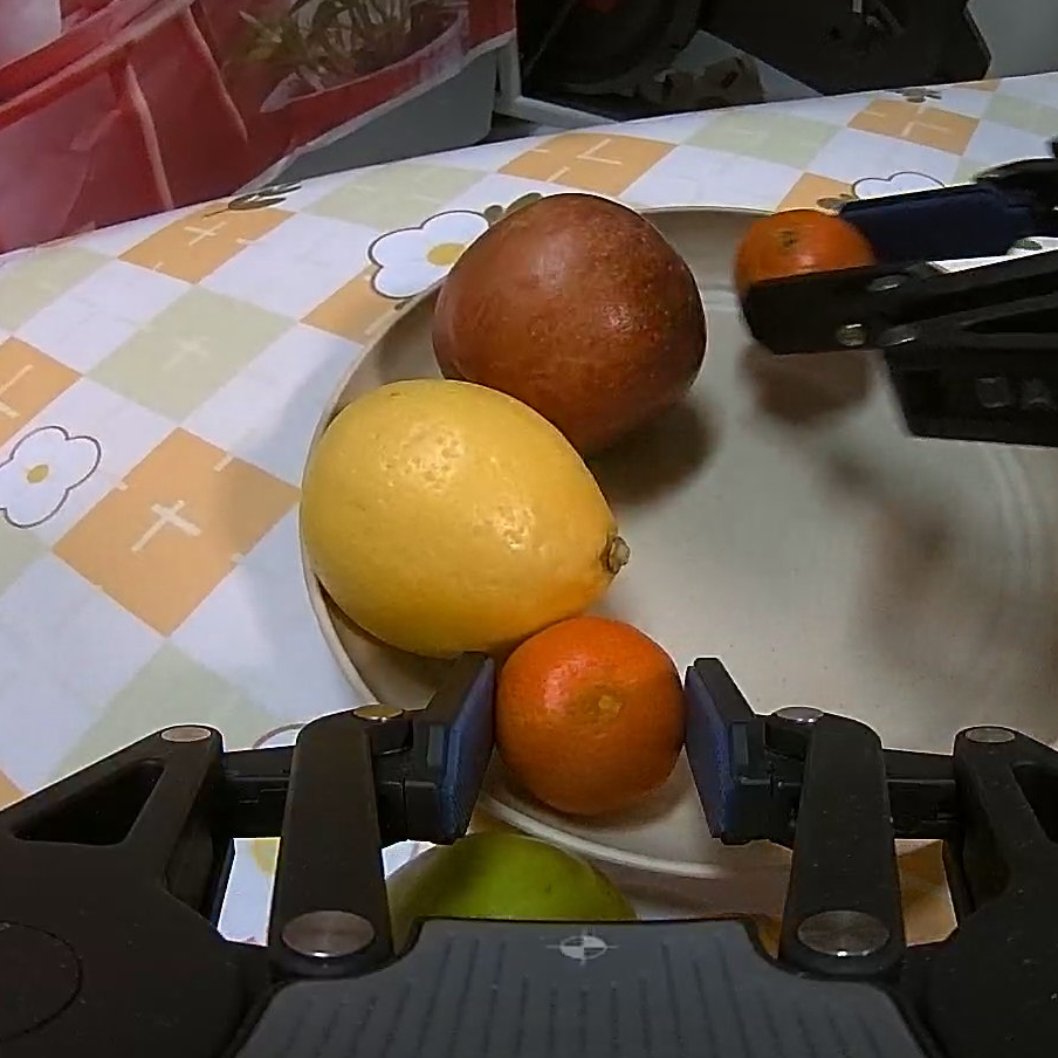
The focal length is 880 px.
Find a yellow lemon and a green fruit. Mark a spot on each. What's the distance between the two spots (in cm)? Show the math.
Yellow lemon: at (457, 526), depth ≈ 15.6 cm
Green fruit: at (495, 874), depth ≈ 12.1 cm
Difference across the image ≈ 5.2 cm
Depth difference = 15.6 - 12.1 = 3.5 cm
Straight-line distance = √(difference across the image² + depth difference²) = √(5.2² + 3.5²) = 6.3 cm
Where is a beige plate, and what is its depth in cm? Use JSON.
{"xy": [918, 589], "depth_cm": 19.6}
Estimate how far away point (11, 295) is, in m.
0.301
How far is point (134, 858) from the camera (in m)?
0.065
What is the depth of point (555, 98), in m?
1.275
